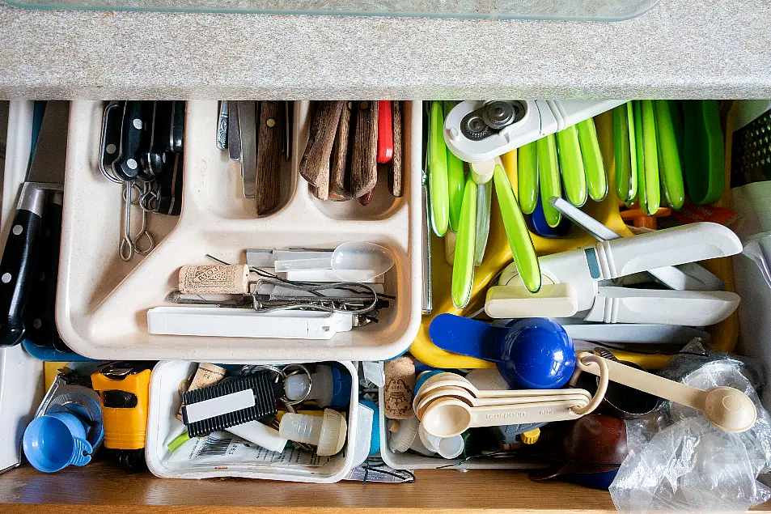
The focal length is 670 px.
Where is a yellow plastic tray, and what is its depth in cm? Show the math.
Position in the image: (545, 248)
Edge pixels: (434, 296), (727, 206)
Span in pixels = √((727 − 434)² + (296 − 206)²) = 307 px
Real span ≈ 20.5 cm
Depth = focal length × real span / span in pixels = 670 × 20.5 / 307 = 44.7 cm
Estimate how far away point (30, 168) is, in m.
0.431
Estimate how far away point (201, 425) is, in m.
0.437
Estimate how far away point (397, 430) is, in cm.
46.7
